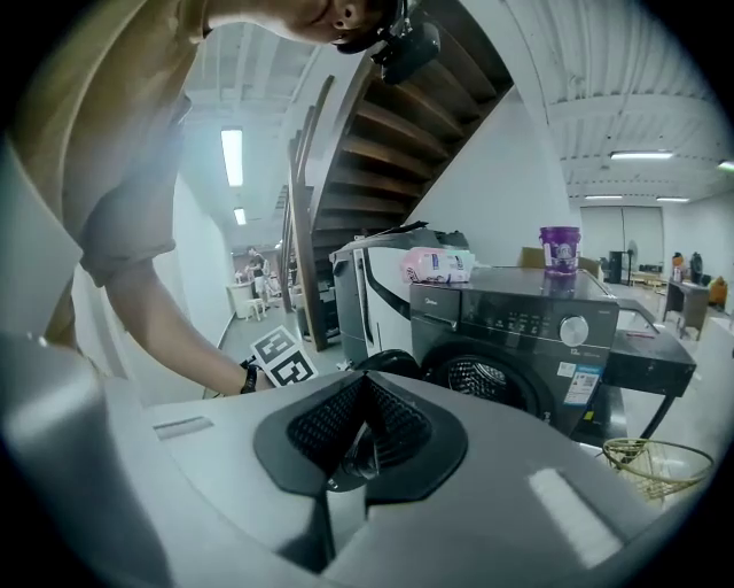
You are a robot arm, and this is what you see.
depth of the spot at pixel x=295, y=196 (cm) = 155.2
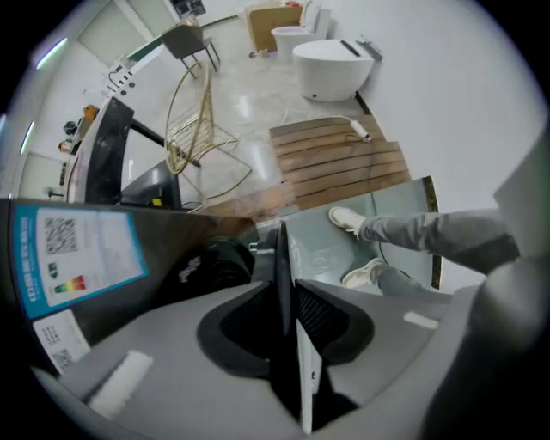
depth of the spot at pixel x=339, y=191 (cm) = 77.1
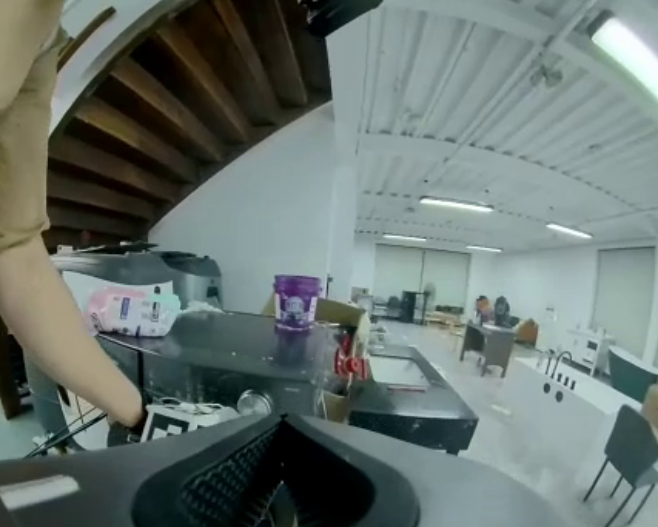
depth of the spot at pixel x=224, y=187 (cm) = 181.6
